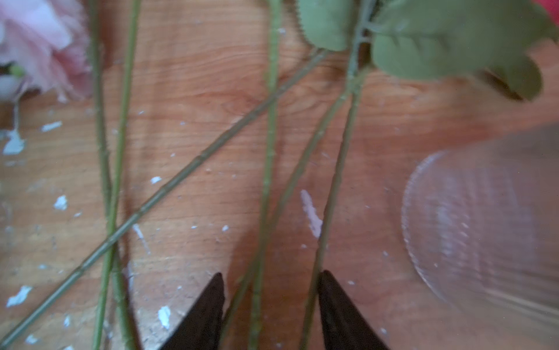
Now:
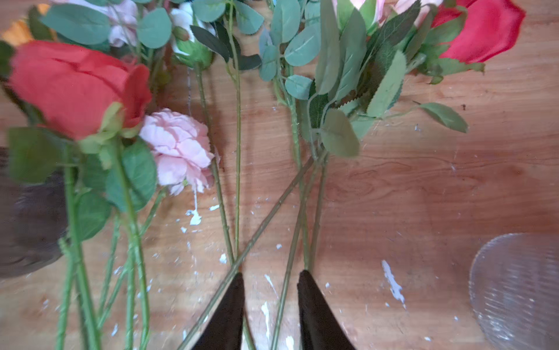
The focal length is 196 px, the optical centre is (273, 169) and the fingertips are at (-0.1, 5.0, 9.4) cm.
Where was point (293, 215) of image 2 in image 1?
[183, 136]
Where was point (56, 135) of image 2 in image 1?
out of view
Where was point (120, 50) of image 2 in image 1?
out of view
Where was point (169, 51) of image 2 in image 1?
out of view
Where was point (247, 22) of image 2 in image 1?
out of view
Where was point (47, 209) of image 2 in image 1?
out of view
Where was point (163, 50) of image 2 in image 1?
out of view
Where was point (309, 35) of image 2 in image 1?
out of view
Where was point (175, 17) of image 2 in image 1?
out of view
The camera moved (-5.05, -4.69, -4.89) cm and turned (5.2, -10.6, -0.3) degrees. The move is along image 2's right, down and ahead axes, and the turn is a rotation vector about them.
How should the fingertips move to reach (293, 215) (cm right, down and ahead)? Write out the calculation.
Match in image 1: (183, 136)
Lens distortion: small
With the camera's turn undone = (183, 136) rotated by (-5.2, 10.6, 0.3) degrees = (225, 155)
Disparity in x = 225 - 293 = -68 px
Pixels from centre = 225 - 273 = -48 px
Depth = (focal length · move right - pixels from centre · move ahead) / disparity = (196 · (-5.05) - (-48) · (-4.89)) / (-68) = (-989.8 - 234.72) / (-68) = -1224.52 / (-68) = 18.0 cm
Right of the camera ≈ 1.8 cm
Down from the camera ≈ 4.0 cm
Offset = (right, down, depth) - fingertips = (1.8, 4.0, 18.0) - (-0.1, 5.0, 9.4) = (1.9, -1.0, 8.6) cm
Between the fingers? no
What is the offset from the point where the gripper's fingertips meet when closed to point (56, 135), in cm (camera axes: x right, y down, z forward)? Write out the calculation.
Match in image 1: out of view, so can't triangulate
Estimated depth ≈ 13.4 cm
Right of the camera ≈ -14.9 cm
Down from the camera ≈ -2.1 cm
Offset = (right, down, depth) - fingertips = (-14.9, -2.1, 13.4) - (-0.1, 5.0, 9.4) = (-14.8, -7.1, 4.0) cm
Between the fingers? no
